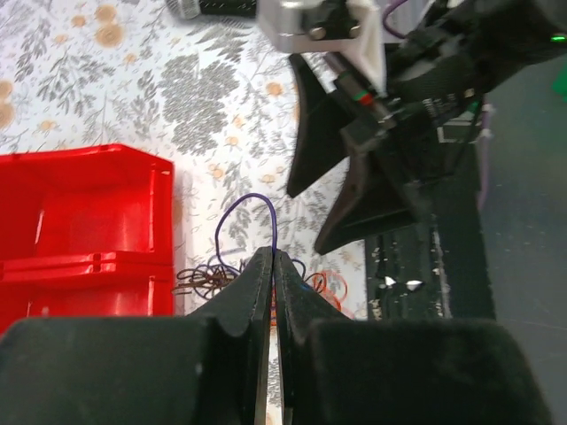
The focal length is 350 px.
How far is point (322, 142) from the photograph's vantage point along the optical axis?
0.913 feet

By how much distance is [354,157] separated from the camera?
193 mm

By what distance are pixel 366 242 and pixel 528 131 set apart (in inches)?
10.39

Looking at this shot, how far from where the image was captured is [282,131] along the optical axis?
1.452ft

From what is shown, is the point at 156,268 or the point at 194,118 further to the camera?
the point at 194,118

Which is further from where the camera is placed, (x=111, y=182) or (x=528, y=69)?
(x=528, y=69)

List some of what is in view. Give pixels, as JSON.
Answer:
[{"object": "thin purple wire", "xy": [254, 195]}]

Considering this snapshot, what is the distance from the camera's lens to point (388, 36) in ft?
1.610

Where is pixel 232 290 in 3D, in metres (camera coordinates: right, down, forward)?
(-0.012, 0.021, 0.096)

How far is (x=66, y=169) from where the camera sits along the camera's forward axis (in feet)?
1.208

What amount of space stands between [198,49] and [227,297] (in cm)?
47.3

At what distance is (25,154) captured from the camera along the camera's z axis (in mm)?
348

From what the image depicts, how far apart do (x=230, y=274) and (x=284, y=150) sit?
0.167 m

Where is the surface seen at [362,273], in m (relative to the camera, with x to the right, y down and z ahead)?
(0.097, 0.065, 0.391)

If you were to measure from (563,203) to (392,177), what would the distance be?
0.356m

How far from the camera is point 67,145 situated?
436 millimetres

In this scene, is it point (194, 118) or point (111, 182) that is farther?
point (194, 118)

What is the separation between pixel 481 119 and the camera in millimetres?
446
